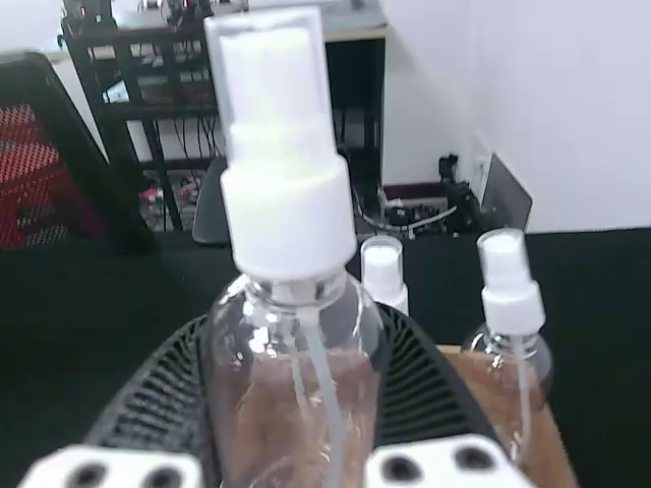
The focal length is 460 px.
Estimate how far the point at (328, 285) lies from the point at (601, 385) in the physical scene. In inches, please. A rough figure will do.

12 in.

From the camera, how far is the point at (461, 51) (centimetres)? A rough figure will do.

147 cm.

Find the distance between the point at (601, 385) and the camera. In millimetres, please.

307 mm.

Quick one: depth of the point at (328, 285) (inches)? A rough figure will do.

4 in.

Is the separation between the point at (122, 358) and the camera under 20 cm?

No.

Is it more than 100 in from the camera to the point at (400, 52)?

No.

